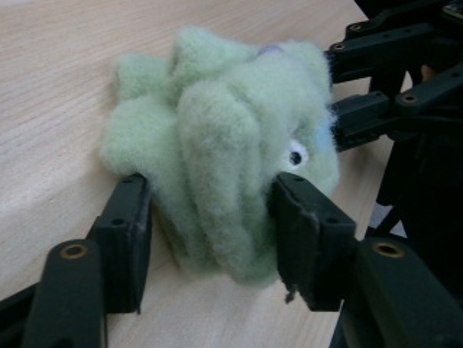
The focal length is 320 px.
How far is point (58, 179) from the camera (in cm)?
10.3
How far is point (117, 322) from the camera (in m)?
0.096
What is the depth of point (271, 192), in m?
0.093
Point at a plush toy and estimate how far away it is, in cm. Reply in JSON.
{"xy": [220, 122], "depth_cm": 8.1}
